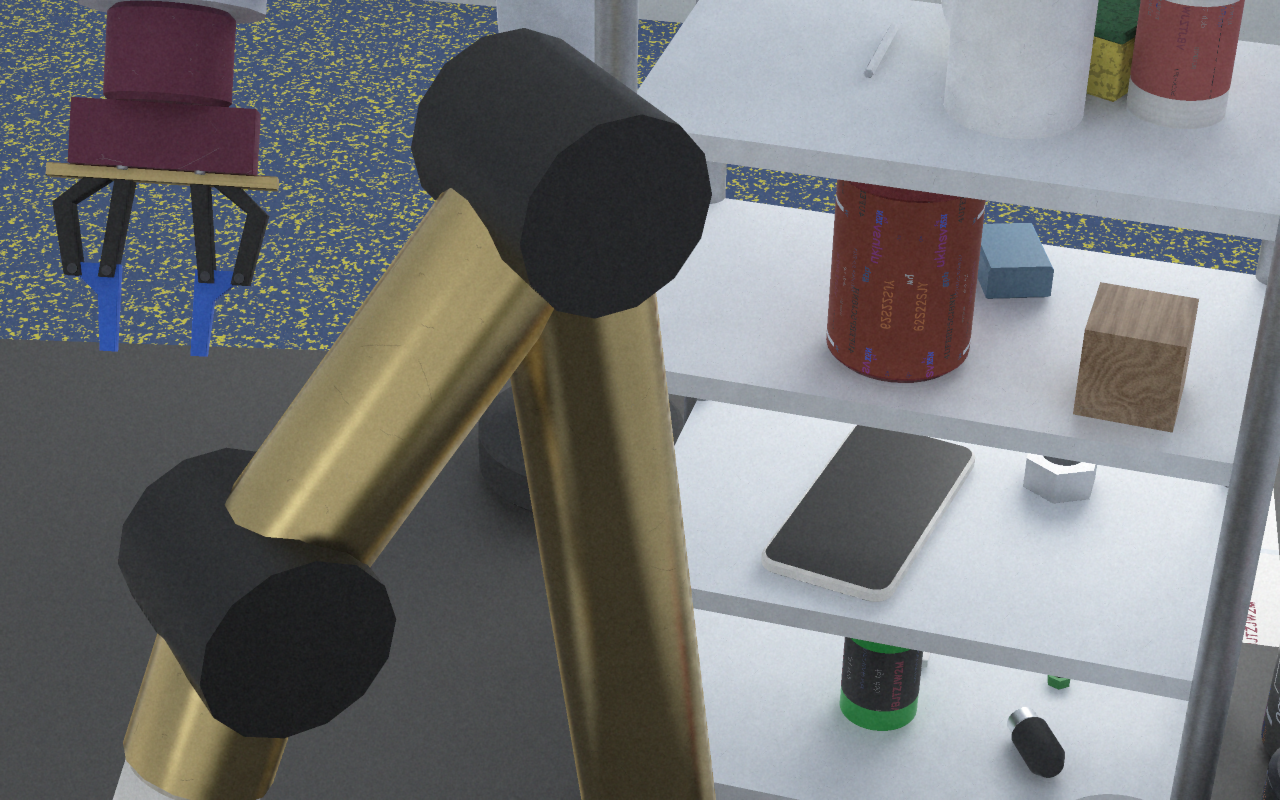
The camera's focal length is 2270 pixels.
Is the cube located at (1135,356) in excess of 2.7 m from the lens?

Nope.

What's the z-distance of the block located at (1013,262) from the camera?

Around 1.22 m.

Could you estimate how far the nut located at (1059,478) is from the camera?

Around 1.29 m.

distance camera point (678,415)

Around 1.58 m.

What's the as-the-crow-flies distance from the cube located at (1135,356) to point (231,762)?

Around 0.52 m.

